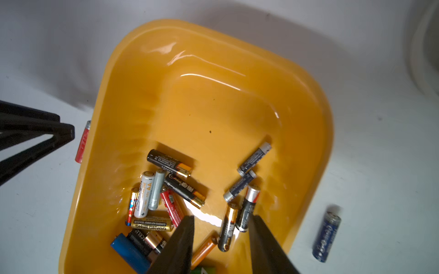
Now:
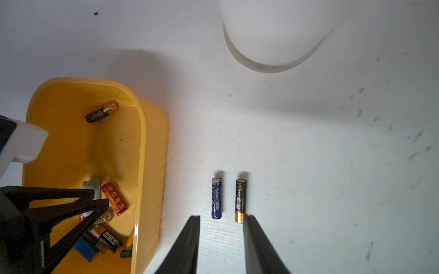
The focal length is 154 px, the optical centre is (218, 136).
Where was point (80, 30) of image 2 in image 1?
out of view
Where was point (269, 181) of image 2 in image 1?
[392, 235]
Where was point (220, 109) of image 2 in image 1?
[360, 135]
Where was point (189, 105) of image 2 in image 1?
hidden
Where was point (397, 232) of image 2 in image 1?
out of view
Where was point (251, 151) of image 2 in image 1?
[382, 197]
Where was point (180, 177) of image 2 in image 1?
hidden
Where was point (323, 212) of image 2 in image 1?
out of view
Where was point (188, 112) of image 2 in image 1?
hidden
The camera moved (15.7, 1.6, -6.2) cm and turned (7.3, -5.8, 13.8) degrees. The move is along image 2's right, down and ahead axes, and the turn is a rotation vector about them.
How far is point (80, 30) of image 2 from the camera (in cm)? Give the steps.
Match in image 1: out of view, so can't triangulate
Depth by eye ≈ 24.8 cm
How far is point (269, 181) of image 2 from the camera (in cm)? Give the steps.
Match in image 1: (392, 235)
Lens distortion: small, but non-square pixels can throw off triangulation
Depth by eye ≈ 19.5 cm
